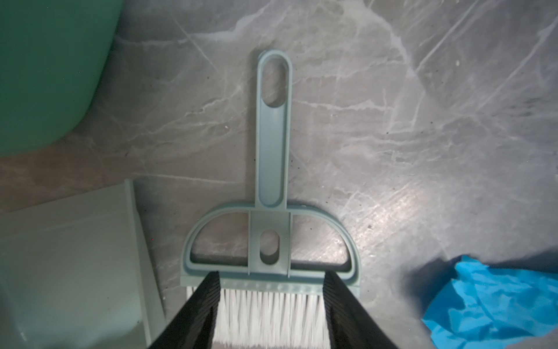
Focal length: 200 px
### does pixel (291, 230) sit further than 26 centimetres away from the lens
Nope

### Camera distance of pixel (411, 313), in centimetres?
Roughly 12.4 centimetres.

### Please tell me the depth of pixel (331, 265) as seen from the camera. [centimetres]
I'd say 12.2 centimetres.

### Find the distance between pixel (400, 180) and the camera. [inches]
The camera is 4.4 inches from pixel (400, 180).

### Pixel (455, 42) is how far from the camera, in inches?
About 4.0 inches from the camera.

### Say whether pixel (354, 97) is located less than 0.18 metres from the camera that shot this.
Yep

